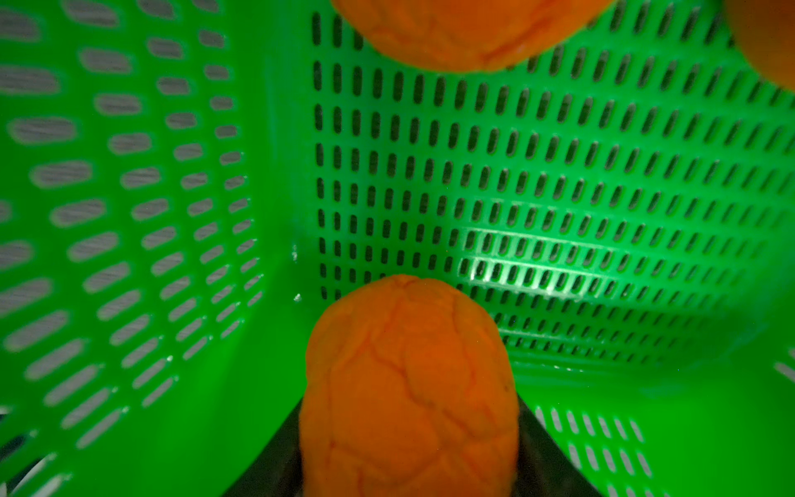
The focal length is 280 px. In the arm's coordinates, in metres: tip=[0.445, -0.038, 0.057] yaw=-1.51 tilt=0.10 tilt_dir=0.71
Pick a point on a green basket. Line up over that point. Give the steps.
Green basket: pixel (236, 166)
Going straight down, the gripper lands at: (408, 326)
Error right in the image ≈ -0.053 m
Error up in the image ≈ 0.070 m
Image right, in the arm's axes = (cos(yaw), sin(yaw)) = (cos(-1.51), sin(-1.51)) = (0.061, -0.998)
Image up, in the arm's axes = (-sin(yaw), cos(yaw)) = (0.998, 0.061)
Move = error right * image right + error up * image up = -0.053 * (0.061, -0.998) + 0.070 * (0.998, 0.061) = (0.067, 0.057) m
Goal = tip + move = (0.445, -0.038) + (0.067, 0.057) = (0.512, 0.019) m
Length of the move = sqrt(0.067^2 + 0.057^2) = 0.088 m
Lined up before the move (within 0.02 m)? 0.088 >= 0.02, so no
